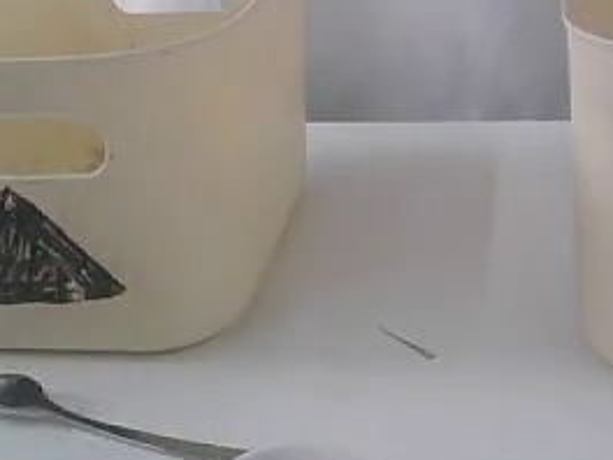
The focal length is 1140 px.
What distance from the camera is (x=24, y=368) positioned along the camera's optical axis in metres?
0.549

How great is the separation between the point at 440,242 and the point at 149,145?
203 millimetres

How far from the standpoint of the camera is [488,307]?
55.7 centimetres

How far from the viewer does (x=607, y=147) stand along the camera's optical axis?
0.445 m

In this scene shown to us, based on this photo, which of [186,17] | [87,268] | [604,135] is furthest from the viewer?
[186,17]

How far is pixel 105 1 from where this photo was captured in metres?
0.724

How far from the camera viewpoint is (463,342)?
0.531 meters

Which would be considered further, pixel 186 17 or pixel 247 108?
pixel 186 17

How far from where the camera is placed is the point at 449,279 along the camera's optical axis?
58.6cm

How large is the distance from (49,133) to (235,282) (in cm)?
11.6

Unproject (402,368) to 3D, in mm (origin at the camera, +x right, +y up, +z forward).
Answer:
(44, -63, 516)

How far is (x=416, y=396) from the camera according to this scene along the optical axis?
0.497m

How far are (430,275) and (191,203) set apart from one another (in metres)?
0.149

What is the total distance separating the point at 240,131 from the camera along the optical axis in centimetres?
52.7

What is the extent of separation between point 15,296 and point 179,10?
0.958 ft

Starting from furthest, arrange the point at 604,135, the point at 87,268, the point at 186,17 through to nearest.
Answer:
1. the point at 186,17
2. the point at 87,268
3. the point at 604,135

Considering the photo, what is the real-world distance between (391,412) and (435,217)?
190mm

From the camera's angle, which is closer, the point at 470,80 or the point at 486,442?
the point at 486,442

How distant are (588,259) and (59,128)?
0.247 meters

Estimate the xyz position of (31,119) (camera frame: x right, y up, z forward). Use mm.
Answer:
(-115, 46, 480)

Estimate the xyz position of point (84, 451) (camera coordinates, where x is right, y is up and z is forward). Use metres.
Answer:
(-0.094, -0.094, 0.482)

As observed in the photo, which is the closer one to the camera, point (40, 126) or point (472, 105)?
point (40, 126)

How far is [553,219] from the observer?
2.084 ft
